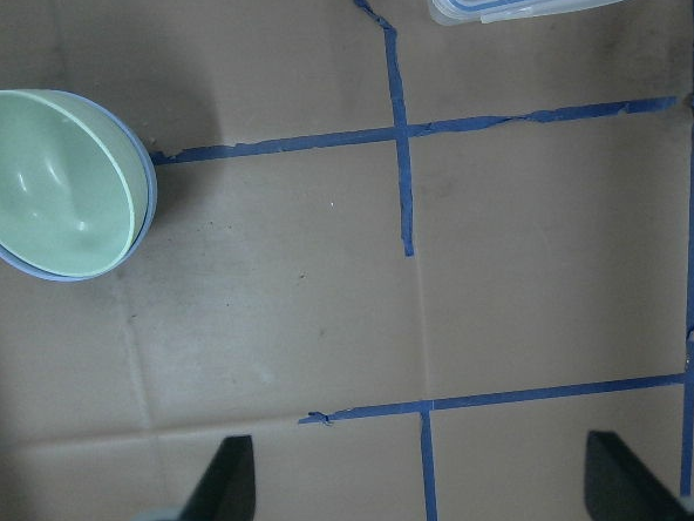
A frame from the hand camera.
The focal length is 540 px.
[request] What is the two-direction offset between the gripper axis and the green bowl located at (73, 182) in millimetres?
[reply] Left: 248mm, then up: 86mm
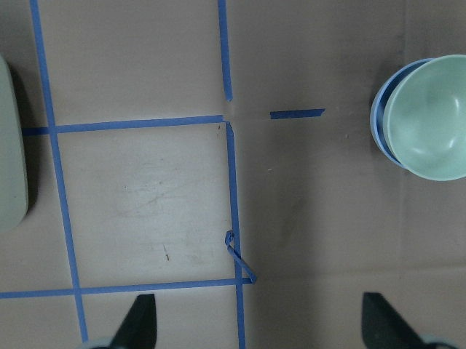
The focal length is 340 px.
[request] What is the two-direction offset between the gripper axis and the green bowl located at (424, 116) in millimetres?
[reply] Right: 238mm, then up: 105mm
